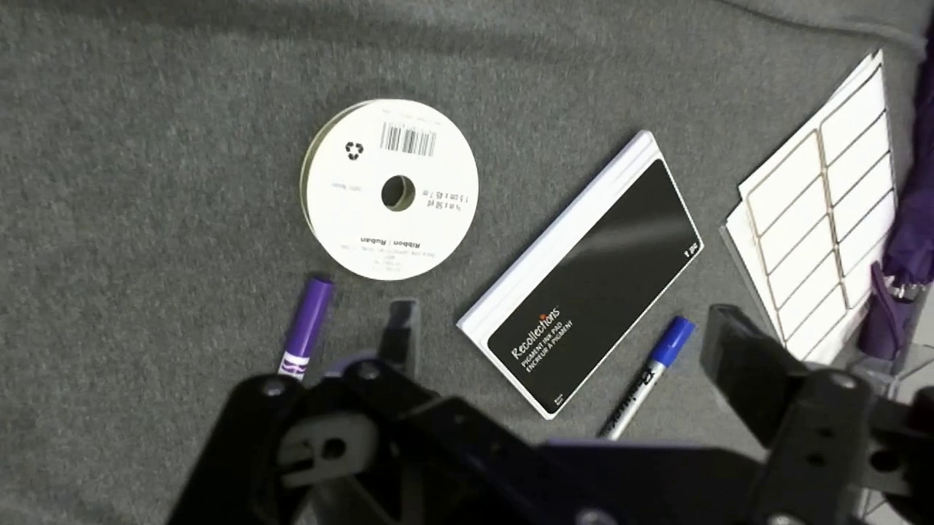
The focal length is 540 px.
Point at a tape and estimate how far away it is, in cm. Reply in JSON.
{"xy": [393, 233], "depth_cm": 30.6}
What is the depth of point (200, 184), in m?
0.27
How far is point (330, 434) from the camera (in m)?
0.11
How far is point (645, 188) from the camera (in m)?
0.40
